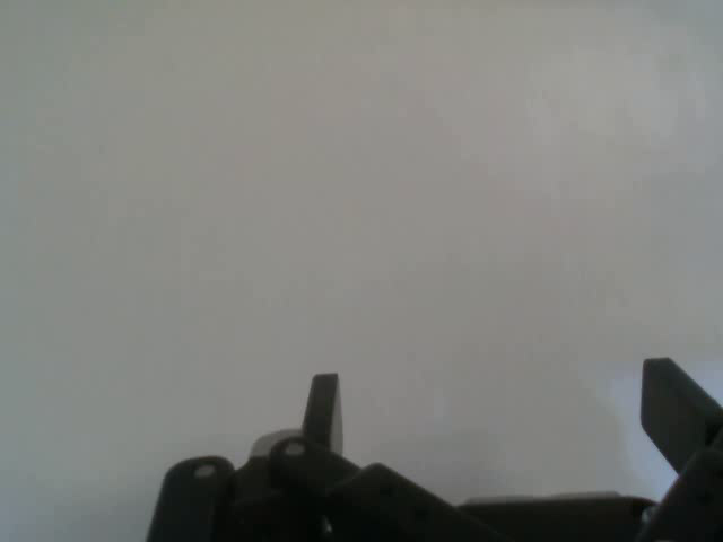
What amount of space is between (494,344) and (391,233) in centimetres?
7.6

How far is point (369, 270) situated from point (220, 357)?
8.8cm

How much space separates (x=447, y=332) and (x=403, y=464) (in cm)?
7.0

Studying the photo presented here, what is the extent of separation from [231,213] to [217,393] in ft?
0.303

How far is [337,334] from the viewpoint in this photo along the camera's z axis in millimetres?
346

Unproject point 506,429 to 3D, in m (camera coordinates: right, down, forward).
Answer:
(0.071, 0.079, 0.339)

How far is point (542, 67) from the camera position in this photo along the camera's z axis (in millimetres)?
343

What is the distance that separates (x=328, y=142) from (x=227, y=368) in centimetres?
12.7

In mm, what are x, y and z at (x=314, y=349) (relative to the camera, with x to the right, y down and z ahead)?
(-24, 40, 347)

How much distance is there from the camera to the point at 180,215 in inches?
13.92

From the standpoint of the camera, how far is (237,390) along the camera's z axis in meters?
0.349

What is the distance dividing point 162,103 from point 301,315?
13.2 centimetres

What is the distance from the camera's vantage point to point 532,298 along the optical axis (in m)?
0.340

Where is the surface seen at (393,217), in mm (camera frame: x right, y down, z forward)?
(16, -27, 346)

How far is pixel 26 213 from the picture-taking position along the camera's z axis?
35.9 centimetres

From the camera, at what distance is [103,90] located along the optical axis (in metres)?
0.358

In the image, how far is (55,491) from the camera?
35.3cm

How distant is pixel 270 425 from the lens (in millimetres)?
347
